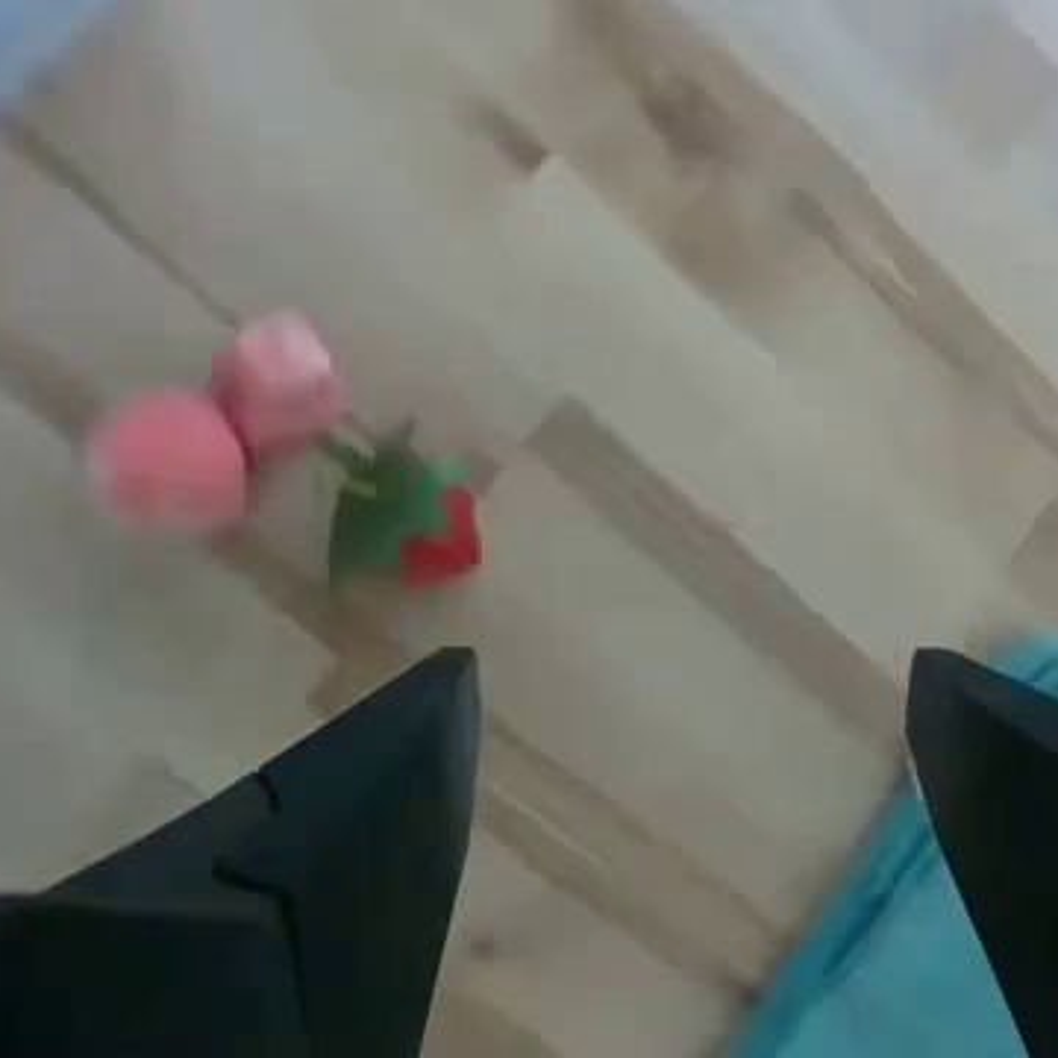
The true width of the pale pink berry at column 271, row 380 is 1.0 inches.
